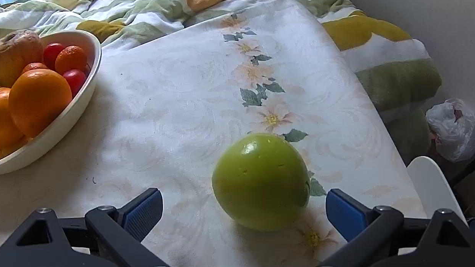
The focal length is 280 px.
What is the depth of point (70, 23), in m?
0.625
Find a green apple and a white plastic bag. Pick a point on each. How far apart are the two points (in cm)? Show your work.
Green apple: pixel (261, 182), depth ≈ 13.1 cm
White plastic bag: pixel (453, 129), depth ≈ 52.4 cm
Gap in the image plane ≈ 48.2 cm
Depth gap = 52.4 - 13.1 = 39.3 cm
Total distance = sqrt(gap in the image plane^2 + depth gap^2) = sqrt(48.2^2 + 39.3^2) = 62.2 cm
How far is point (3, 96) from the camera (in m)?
0.180
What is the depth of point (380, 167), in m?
0.175
